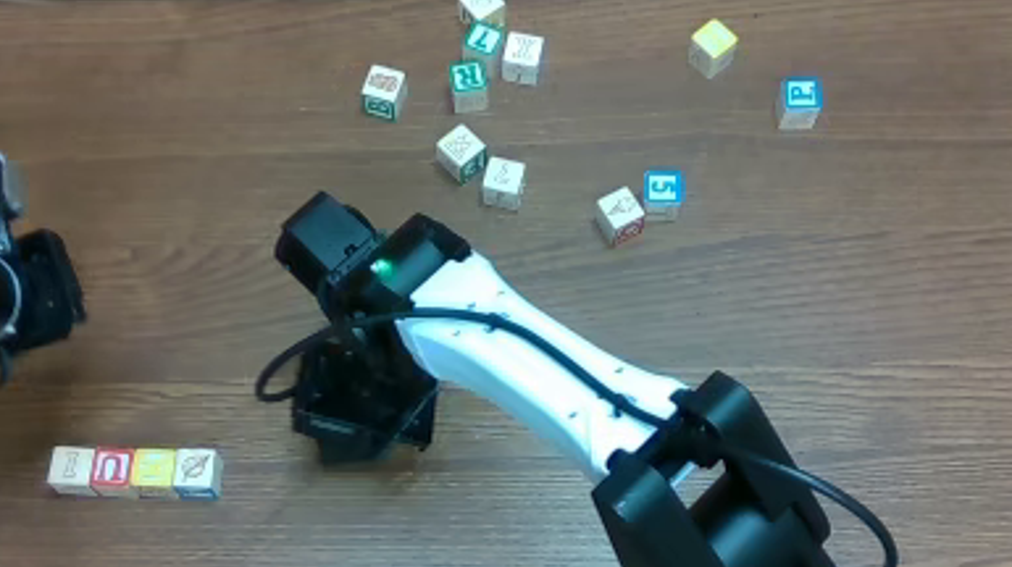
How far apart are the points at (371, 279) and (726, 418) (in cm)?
23.3
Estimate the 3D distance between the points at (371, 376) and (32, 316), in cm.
22.2
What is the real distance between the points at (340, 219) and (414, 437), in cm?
17.1
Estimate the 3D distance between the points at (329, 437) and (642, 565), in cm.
32.4
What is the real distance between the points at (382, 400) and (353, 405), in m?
0.024
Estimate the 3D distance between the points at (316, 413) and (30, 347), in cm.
19.4
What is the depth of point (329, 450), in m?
0.862
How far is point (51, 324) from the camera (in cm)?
77.8
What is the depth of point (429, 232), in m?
0.702
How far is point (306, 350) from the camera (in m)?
0.854
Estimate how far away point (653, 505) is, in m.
0.556
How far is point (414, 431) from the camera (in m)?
0.854
